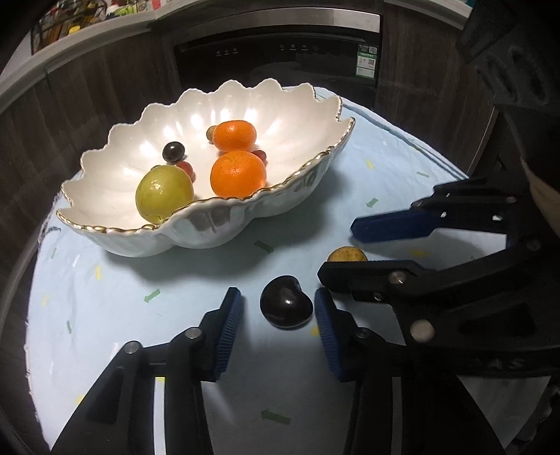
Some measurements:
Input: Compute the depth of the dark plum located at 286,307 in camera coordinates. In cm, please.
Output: 10.5 cm.
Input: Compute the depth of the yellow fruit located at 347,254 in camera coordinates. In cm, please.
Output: 12.0 cm.
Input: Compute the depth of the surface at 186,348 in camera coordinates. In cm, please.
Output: 6.8 cm.
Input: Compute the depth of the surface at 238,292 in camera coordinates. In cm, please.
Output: 11.9 cm.
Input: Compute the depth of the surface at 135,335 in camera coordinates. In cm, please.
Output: 11.3 cm.
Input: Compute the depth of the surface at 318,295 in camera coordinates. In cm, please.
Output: 11.1 cm.
